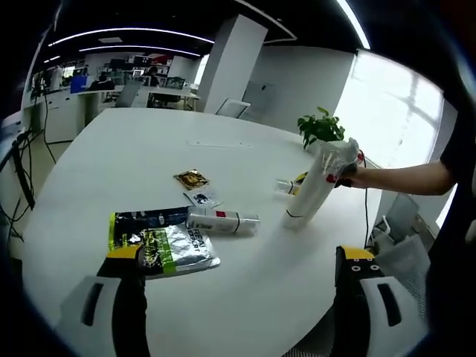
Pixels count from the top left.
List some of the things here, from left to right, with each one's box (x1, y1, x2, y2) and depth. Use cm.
silver green foil pouch: [109, 207, 220, 279], 19.1 cm
gray mesh chair: [115, 80, 143, 108], 132.6 cm
gold snack packet: [174, 169, 210, 190], 35.1 cm
white small packet: [184, 184, 222, 208], 31.7 cm
clear plastic roll: [187, 207, 260, 235], 22.8 cm
white chair: [216, 98, 251, 118], 125.3 cm
clear plastic roll: [275, 179, 300, 195], 38.6 cm
green potted plant: [298, 107, 345, 149], 89.6 cm

